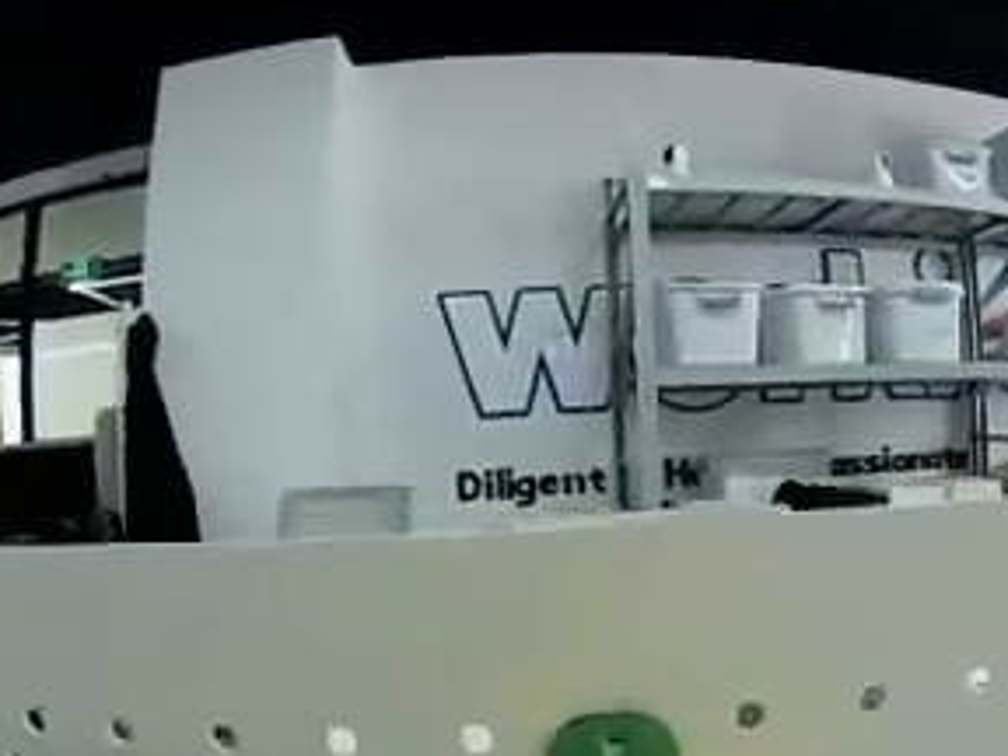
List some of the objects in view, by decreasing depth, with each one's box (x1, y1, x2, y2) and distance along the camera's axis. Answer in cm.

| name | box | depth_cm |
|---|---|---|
| white storage bin | [896, 140, 990, 200] | 231.1 |
| white storage bin | [868, 280, 962, 364] | 222.7 |
| white storage bin | [760, 284, 868, 368] | 218.1 |
| white storage bin | [658, 280, 760, 368] | 206.7 |

